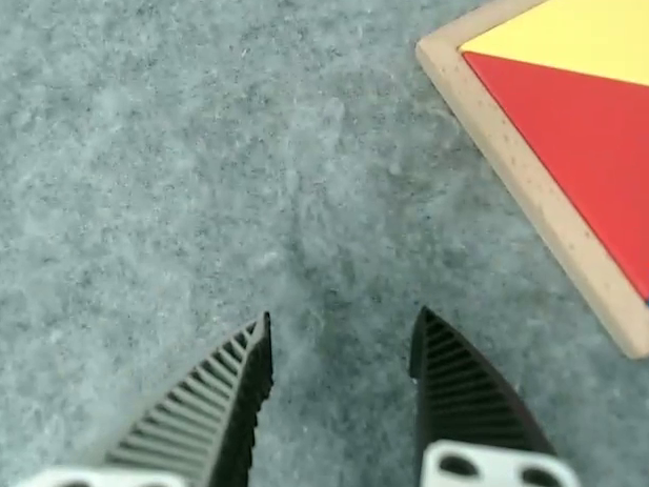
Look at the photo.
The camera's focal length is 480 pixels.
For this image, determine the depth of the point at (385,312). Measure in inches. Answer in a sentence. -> Looking through the camera, the point at (385,312) is about 6.1 inches away.
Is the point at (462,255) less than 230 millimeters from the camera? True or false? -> true
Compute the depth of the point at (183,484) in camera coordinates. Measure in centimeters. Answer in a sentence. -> The depth of the point at (183,484) is 7.2 centimeters.
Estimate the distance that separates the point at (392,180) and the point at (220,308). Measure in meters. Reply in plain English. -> Straight-line distance, the point at (392,180) to the point at (220,308): 0.073 meters.
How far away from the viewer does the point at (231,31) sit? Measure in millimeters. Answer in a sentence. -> The point at (231,31) has a depth from the camera of 179 millimeters.
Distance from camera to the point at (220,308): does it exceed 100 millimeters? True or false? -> true
